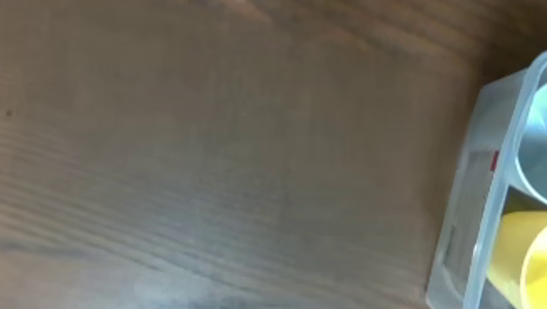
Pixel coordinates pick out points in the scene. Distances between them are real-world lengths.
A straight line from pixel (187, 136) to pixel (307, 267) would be 121 millimeters long.
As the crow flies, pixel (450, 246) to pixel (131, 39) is 251 millimeters.
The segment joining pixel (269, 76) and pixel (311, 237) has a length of 113 millimeters.
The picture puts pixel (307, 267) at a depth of 375 millimeters.
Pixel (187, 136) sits 369 millimeters from the camera.
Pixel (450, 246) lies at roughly 353 millimeters from the camera.
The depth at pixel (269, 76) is 369 millimeters.
